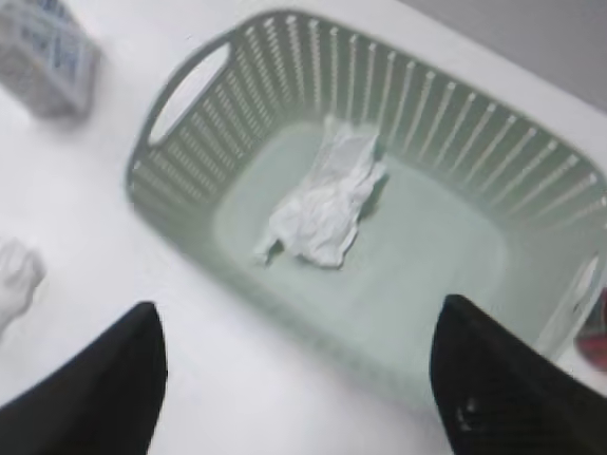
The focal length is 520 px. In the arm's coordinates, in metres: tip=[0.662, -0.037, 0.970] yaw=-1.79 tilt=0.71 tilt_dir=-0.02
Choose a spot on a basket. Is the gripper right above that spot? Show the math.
Basket: pixel (175, 201)
Going straight down, the gripper lands at: (344, 360)
Error right in the image ≈ -0.089 m
Error up in the image ≈ 0.085 m
Image right, in the arm's axes = (cos(yaw), sin(yaw)) = (cos(-1.79), sin(-1.79)) = (-0.217, -0.976)
Image up, in the arm's axes = (-sin(yaw), cos(yaw)) = (0.976, -0.217)
Move = error right × image right + error up × image up = -0.089 × (-0.217, -0.976) + 0.085 × (0.976, -0.217) = (0.102, 0.068) m
New position = tip + move = (0.662, -0.037) + (0.102, 0.068) = (0.764, 0.031) m
Length of the move = √(0.102² + 0.068²) = 0.123 m
Lined up (within 0.02 m)? 0.123 ≥ 0.02, so no
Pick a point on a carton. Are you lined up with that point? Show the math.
Carton: pixel (34, 59)
Going straight down, the gripper lands at: (344, 360)
Error right in the image ≈ -0.168 m
Error up in the image ≈ 0.167 m
Image right, in the arm's axes = (cos(yaw), sin(yaw)) = (cos(-1.79), sin(-1.79)) = (-0.217, -0.976)
Image up, in the arm's axes = (-sin(yaw), cos(yaw)) = (0.976, -0.217)
Move = error right × image right + error up × image up = -0.168 × (-0.217, -0.976) + 0.167 × (0.976, -0.217) = (0.199, 0.128) m
New position = tip + move = (0.662, -0.037) + (0.199, 0.128) = (0.861, 0.091) m
Length of the move = √(0.199² + 0.128²) = 0.237 m
Lined up (within 0.02 m)? 0.237 ≥ 0.02, so no
